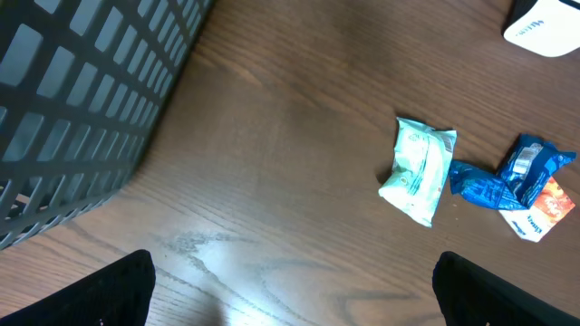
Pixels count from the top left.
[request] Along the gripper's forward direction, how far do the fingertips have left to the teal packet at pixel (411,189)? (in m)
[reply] approximately 0.225 m
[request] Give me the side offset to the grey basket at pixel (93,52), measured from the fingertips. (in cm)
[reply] 11.9 cm to the left
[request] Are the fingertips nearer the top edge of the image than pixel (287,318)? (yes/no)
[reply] yes
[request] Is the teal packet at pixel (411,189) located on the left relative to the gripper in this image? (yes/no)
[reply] no
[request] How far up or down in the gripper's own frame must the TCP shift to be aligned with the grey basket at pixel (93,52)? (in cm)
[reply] 5.5 cm up
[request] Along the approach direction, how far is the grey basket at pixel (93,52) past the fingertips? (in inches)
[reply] approximately 4.6 in
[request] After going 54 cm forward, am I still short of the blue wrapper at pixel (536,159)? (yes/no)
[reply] no
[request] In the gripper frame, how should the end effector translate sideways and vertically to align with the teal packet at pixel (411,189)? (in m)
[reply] 0.141 m to the right and 0.107 m down
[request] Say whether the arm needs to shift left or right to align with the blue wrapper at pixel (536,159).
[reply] right
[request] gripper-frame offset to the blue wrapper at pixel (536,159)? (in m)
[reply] 0.300 m to the right, 0.080 m down and 0.252 m forward
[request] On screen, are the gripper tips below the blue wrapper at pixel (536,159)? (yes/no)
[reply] yes
